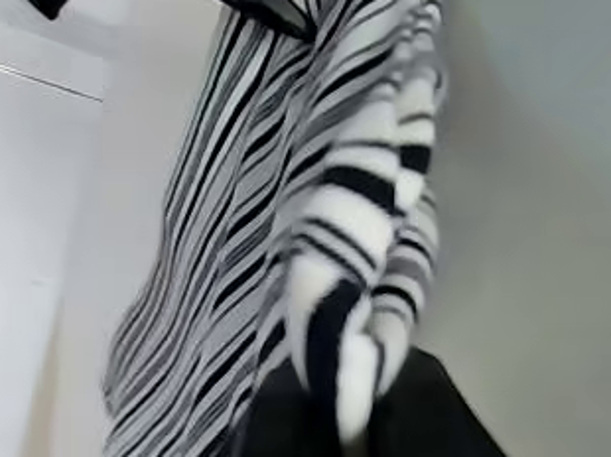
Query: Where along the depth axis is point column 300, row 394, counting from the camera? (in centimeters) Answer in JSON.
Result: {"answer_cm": 6.8}
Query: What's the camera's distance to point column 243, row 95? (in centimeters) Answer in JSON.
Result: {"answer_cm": 24.1}
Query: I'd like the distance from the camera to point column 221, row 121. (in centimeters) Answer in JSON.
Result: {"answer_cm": 25.6}
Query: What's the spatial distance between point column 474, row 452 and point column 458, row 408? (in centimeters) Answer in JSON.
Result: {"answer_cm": 0.6}
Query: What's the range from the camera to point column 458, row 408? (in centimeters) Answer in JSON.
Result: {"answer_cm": 6.6}
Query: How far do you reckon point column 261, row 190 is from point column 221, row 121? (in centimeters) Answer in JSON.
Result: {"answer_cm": 5.7}
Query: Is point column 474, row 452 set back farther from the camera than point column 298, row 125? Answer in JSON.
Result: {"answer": false}
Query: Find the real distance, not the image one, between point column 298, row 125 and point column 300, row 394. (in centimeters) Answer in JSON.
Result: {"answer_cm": 12.9}
